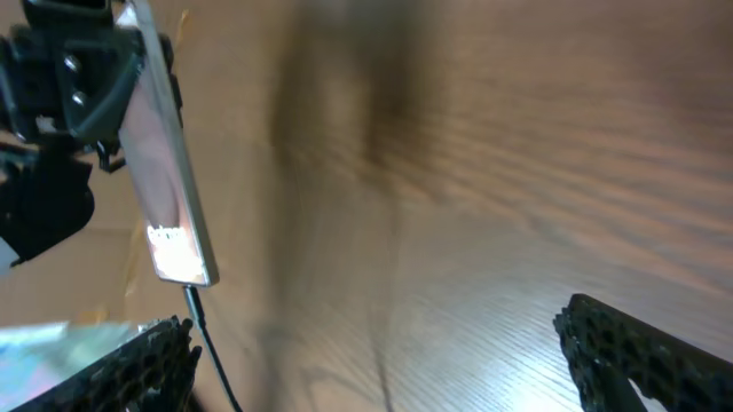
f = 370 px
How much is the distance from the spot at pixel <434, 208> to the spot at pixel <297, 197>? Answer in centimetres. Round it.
18
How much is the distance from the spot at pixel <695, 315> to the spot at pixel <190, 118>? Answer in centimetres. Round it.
70
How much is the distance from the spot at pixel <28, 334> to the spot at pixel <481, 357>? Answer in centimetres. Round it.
86
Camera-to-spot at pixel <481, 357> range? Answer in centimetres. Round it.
26
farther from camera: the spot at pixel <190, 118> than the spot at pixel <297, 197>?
Yes.
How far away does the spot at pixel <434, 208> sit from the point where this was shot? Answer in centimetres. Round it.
30
